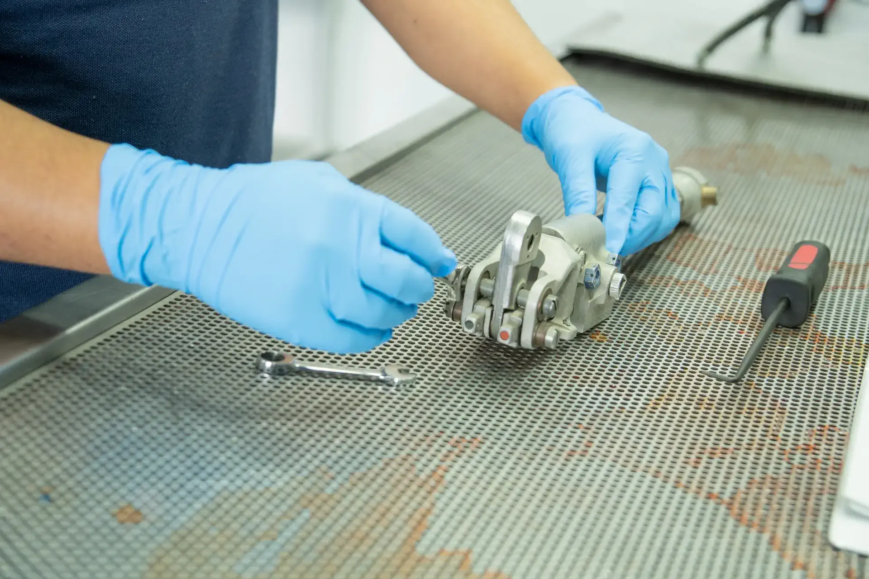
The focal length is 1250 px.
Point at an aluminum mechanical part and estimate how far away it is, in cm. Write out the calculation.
Position in the image: (551, 276)
Opposite edges: (462, 323), (715, 187)
Apparent span = √((715 − 462)² + (323 − 187)²) = 287 px
Physical span ≈ 18.4 cm
Depth = focal length × physical span / apparent span = 1250 × 18.4 / 287 = 80.1 cm
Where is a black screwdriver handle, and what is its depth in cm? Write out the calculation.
Position in the image: (797, 283)
Opposite edges: (778, 322), (820, 242)
Apparent span = √((820 − 778)² + (322 − 242)²) = 90 px
Physical span ≈ 6.4 cm
Depth = focal length × physical span / apparent span = 1250 × 6.4 / 90 = 88.9 cm
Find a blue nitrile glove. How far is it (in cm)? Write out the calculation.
Position in the image: (271, 246)
Opposite edges: (102, 202), (433, 288)
Apparent span = √((433 − 102)² + (288 − 202)²) = 342 px
Physical span ≈ 20.7 cm
Depth = focal length × physical span / apparent span = 1250 × 20.7 / 342 = 75.7 cm
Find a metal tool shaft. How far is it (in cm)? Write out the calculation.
Position in the image: (334, 369)
Opposite edges: (257, 362), (415, 377)
Apparent span = √((415 − 257)² + (377 − 362)²) = 159 px
Physical span ≈ 10.2 cm
Depth = focal length × physical span / apparent span = 1250 × 10.2 / 159 = 80.2 cm
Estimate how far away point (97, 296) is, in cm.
84.9
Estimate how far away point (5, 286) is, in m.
0.96
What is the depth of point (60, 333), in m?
0.81
